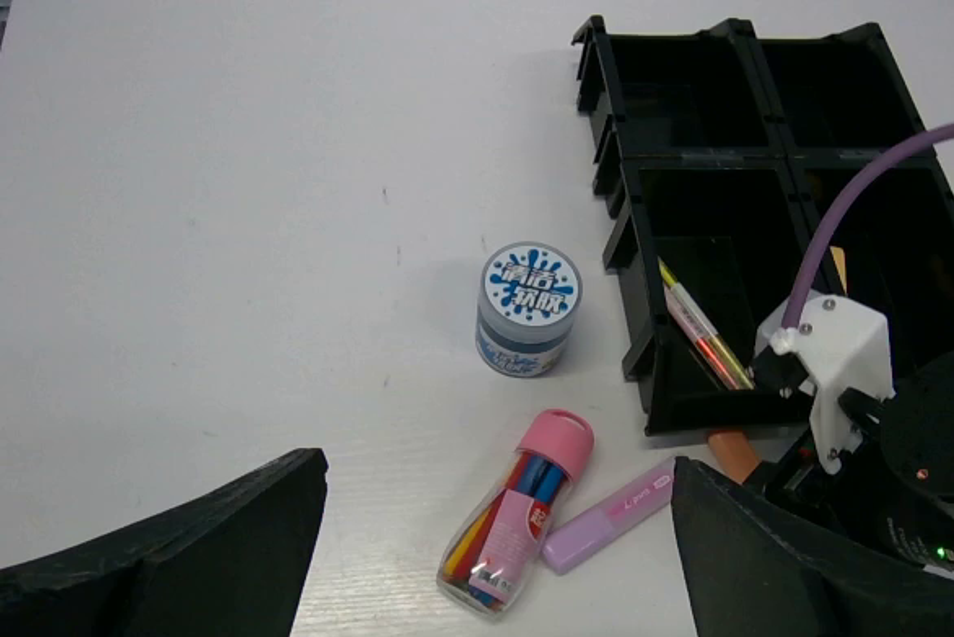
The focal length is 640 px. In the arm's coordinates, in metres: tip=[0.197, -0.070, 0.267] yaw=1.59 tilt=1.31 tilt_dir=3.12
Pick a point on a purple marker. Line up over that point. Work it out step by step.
Purple marker: pixel (645, 496)
Going straight down, the gripper lands at: (461, 590)
Offset right in the picture ≈ 0.114 m
Offset up in the picture ≈ 0.063 m
Picture right, in the arm's axes = (cos(yaw), sin(yaw)) = (cos(1.59), sin(1.59)) = (-0.019, 1.000)
Picture up, in the arm's axes = (-sin(yaw), cos(yaw)) = (-1.000, -0.019)
Move = offset right × picture right + offset up × picture up = 0.114 × (-0.019, 1.000) + 0.063 × (-1.000, -0.019) = (-0.065, 0.113) m
Goal = tip + move = (0.197, -0.070) + (-0.065, 0.113) = (0.132, 0.043) m
Distance to move = √((-0.065)² + 0.113²) = 0.130 m
Lined up to begin with (within 0.02 m)? 0.130 ≥ 0.02, so no
